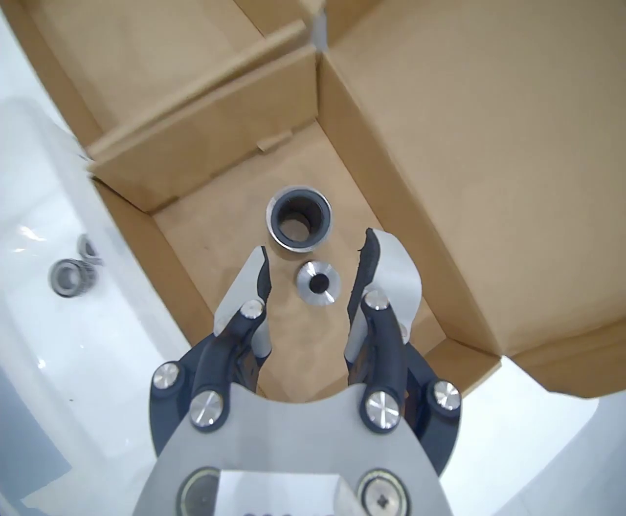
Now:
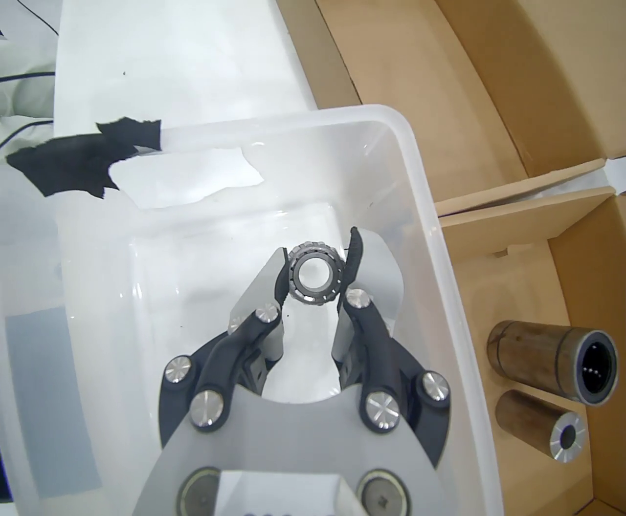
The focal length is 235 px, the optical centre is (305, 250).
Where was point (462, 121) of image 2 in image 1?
[204, 42]
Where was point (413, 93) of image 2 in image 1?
[151, 36]
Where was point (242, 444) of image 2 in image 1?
on the gripper
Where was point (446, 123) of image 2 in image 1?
[188, 51]
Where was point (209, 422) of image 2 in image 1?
on the gripper
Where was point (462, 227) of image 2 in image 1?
[136, 148]
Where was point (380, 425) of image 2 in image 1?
on the gripper
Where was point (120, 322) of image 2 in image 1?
out of view
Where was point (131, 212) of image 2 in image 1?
out of view
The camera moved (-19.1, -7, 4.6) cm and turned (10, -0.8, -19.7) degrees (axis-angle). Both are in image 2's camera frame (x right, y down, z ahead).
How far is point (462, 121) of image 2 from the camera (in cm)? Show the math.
Same point in image 1: (204, 42)
Lens distortion: too large to triangulate
Depth by eye: about 22.6 cm
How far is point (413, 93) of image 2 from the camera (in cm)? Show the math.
Same point in image 1: (151, 36)
Lens distortion: too large to triangulate
Depth by eye: about 22.5 cm
